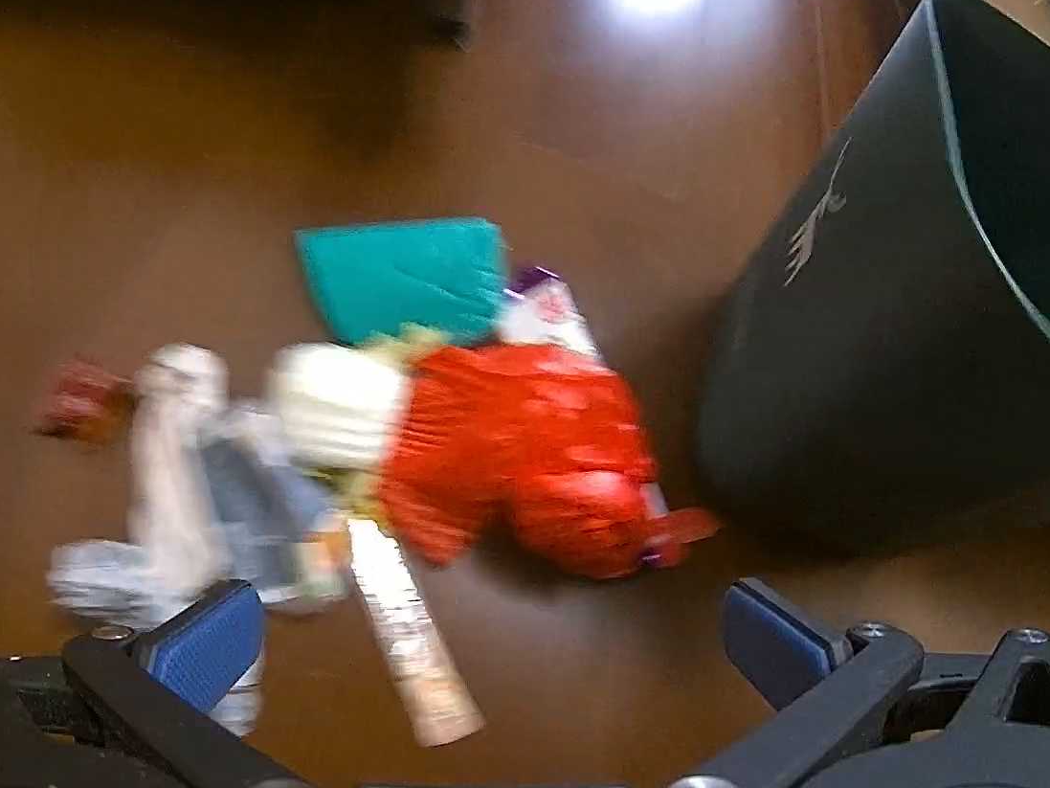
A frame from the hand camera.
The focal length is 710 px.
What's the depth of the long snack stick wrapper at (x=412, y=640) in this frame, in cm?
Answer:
The camera is 39.6 cm from the long snack stick wrapper at (x=412, y=640).
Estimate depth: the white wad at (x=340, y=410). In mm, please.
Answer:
About 395 mm from the camera.
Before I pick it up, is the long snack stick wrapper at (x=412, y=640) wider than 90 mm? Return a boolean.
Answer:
false
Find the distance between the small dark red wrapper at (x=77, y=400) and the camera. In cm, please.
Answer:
It's about 37.8 cm away.
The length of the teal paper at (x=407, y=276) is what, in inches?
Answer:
That's around 5.1 in.
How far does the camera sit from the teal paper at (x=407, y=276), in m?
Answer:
About 0.431 m from the camera.
